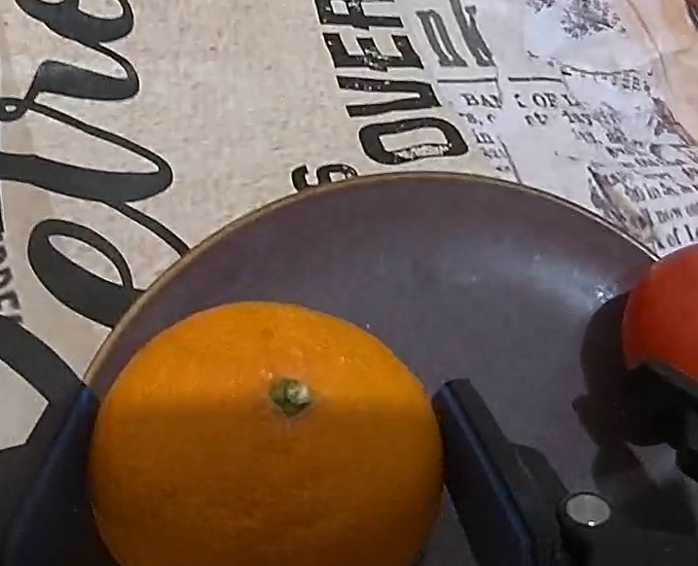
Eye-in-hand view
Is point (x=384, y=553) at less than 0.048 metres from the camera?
no

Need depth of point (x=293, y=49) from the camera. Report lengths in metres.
around 0.244 metres

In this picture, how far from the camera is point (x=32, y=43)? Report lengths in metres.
around 0.206 metres

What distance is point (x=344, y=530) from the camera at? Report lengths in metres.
around 0.089 metres

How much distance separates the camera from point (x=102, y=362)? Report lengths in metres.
around 0.133 metres

